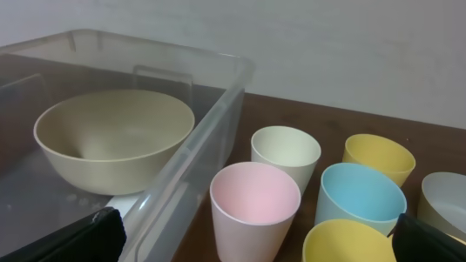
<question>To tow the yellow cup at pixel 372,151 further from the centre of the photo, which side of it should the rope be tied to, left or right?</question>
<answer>right</answer>
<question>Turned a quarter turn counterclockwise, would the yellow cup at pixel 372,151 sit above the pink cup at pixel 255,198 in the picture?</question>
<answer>yes</answer>
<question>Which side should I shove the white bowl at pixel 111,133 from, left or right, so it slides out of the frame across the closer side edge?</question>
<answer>right</answer>
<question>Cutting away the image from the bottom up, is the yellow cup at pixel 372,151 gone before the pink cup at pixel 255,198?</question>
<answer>no</answer>
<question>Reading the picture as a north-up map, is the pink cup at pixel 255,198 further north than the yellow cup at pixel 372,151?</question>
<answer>no</answer>
